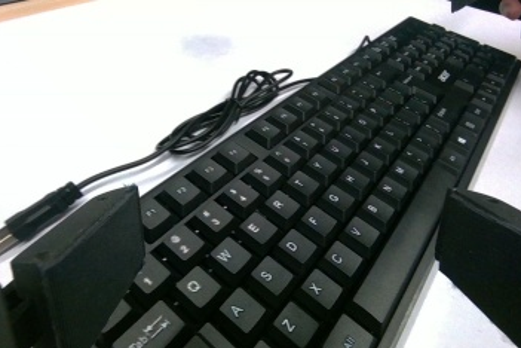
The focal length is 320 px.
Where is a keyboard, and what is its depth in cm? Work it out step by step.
Pixel: (290, 223)
Edges: (197, 157), (430, 265)
Span in the image = √((430 − 197)² + (265 − 157)²) = 257 px
Physical span ≈ 13.1 cm
Depth = focal length × physical span ÷ span in the image = 320 × 13.1 ÷ 257 = 16.3 cm
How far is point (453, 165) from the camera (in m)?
0.20
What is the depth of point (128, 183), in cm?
18.6
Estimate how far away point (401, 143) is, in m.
0.21
